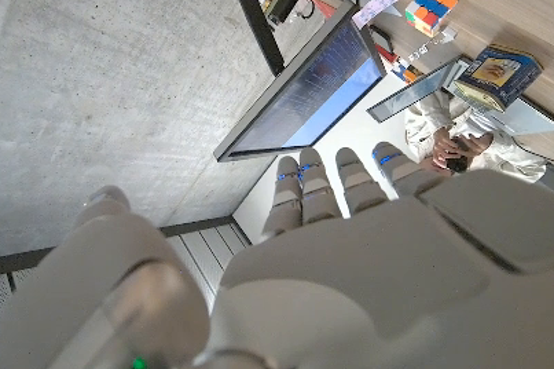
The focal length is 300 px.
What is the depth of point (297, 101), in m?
0.662
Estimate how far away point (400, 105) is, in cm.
89.4
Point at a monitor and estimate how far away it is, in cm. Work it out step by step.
Location: (283, 108)
Opposite edges: (258, 155), (369, 32)
Apparent span = sqrt((369 - 258)^2 + (155 - 32)^2) = 166 px
Physical span ≈ 35.2 cm
Distance = focal length * physical span / apparent span = 300 * 35.2 / 166 = 63.6 cm
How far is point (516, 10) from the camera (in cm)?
35.1
